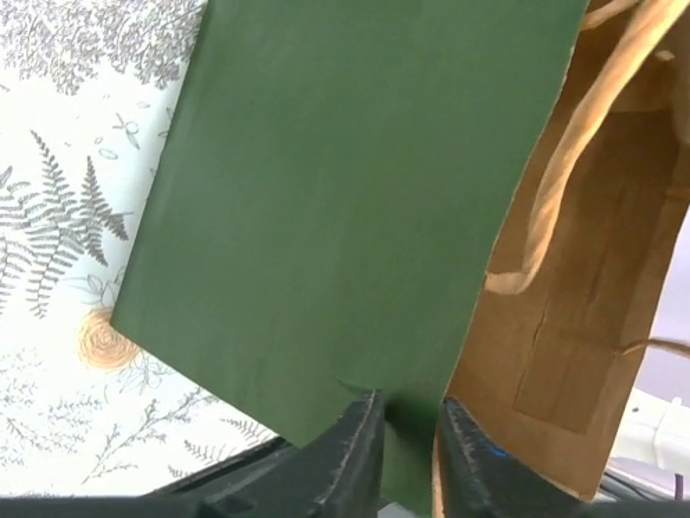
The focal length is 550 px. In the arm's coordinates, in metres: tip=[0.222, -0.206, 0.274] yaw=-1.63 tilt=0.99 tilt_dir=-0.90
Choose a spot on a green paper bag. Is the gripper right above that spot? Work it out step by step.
Green paper bag: pixel (351, 139)
Where the gripper would land: (405, 402)
Offset right in the image ~ 0.035 m (as if seen from straight overhead; perspective puts the point's pixel left of the landing spot)
Offset up in the image ~ 0.073 m
Image right, in the arm's axes = (cos(yaw), sin(yaw)) = (cos(-1.63), sin(-1.63)) = (-0.059, -0.998)
Image up, in the arm's axes = (-sin(yaw), cos(yaw)) = (0.998, -0.059)
Move = offset right * image right + offset up * image up = 0.035 * (-0.059, -0.998) + 0.073 * (0.998, -0.059) = (0.071, -0.039) m
New position = tip + move = (0.222, -0.206) + (0.071, -0.039) = (0.293, -0.245) m
Distance to move = sqrt(0.071**2 + (-0.039)**2) = 0.081 m
Lined up (within 0.02 m)? 0.081 >= 0.02, so no
